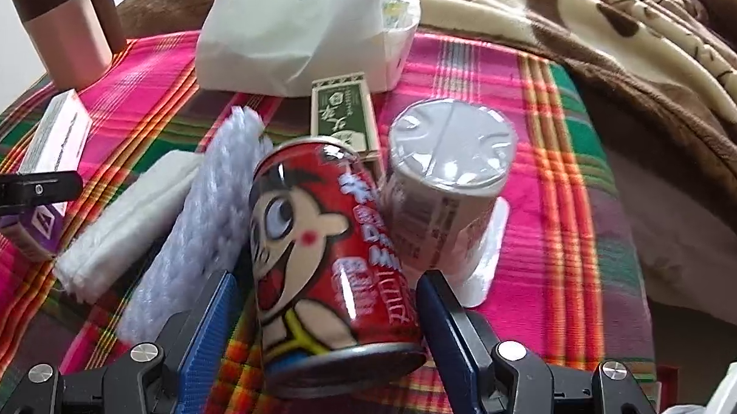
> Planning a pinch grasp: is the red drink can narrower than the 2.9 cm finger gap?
No.
